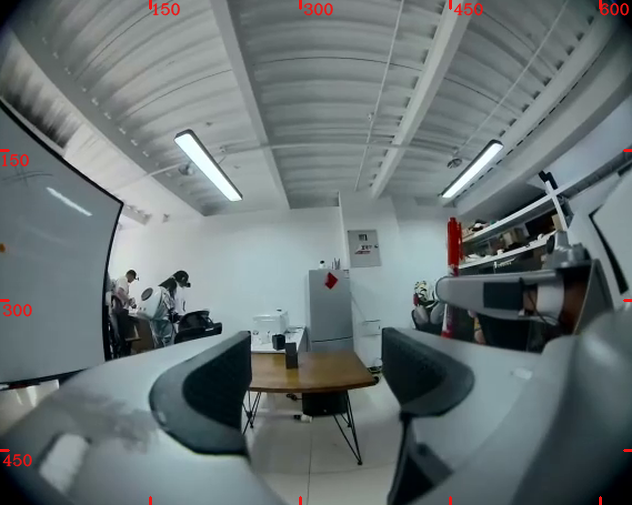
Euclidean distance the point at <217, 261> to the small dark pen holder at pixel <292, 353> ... 7.1 feet
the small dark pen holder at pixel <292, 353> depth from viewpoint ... 3.3 feet
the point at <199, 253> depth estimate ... 8.4 feet
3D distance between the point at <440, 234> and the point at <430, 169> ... 3.9 feet
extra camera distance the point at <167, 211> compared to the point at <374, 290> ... 1.6 feet
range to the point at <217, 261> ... 8.2 feet
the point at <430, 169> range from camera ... 6.6 feet
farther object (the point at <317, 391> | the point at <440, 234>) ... The point at <440, 234>
